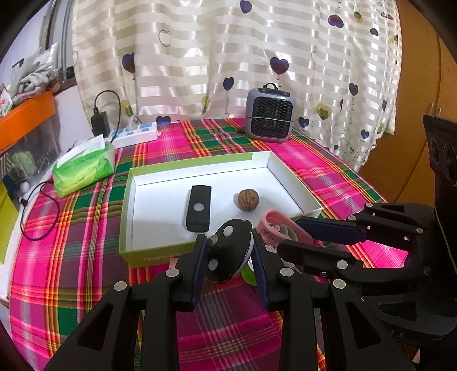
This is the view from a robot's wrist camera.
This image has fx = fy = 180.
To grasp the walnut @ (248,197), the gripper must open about 0.029 m.
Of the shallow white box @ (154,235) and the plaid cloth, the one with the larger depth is the shallow white box.
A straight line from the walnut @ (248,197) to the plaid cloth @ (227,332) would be 0.164 m long.
